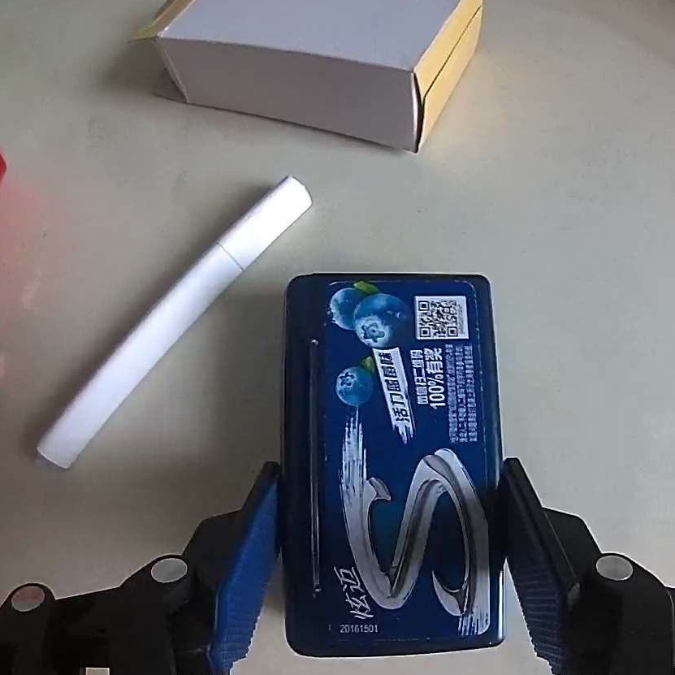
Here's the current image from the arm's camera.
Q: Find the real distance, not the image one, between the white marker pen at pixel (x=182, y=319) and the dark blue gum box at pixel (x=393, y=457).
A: 3.0 inches
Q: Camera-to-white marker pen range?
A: 5.4 inches
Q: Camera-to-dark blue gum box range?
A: 4.2 inches
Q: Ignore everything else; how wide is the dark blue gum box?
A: 1.9 inches
